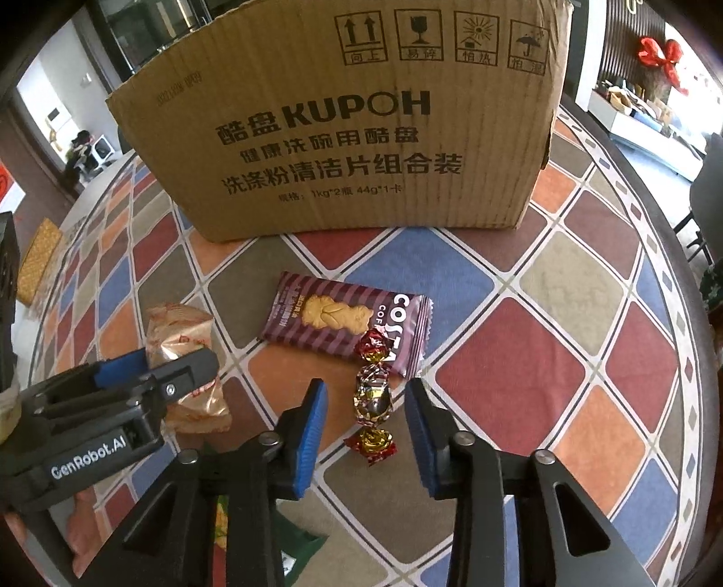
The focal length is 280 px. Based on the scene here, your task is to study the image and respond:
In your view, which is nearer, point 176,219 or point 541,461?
point 541,461

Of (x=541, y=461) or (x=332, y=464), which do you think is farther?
(x=332, y=464)

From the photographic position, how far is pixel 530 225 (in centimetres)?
16.2

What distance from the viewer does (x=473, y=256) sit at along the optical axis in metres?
0.158

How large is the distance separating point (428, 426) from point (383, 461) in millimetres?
52

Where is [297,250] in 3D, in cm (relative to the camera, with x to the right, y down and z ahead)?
(-4.6, -4.1, 18.0)

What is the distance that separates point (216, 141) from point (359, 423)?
0.529 feet

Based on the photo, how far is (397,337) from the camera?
0.447 ft

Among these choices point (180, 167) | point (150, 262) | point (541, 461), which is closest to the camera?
point (541, 461)

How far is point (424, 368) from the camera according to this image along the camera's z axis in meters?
0.135

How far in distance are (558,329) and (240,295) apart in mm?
199

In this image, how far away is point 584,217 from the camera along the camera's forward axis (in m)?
0.158

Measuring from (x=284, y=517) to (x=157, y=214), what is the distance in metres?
0.335

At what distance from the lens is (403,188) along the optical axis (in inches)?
5.47

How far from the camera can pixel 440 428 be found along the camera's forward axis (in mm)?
80

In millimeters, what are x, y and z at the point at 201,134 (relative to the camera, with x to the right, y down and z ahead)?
(-83, -90, 102)

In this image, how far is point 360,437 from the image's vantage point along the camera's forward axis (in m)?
0.119
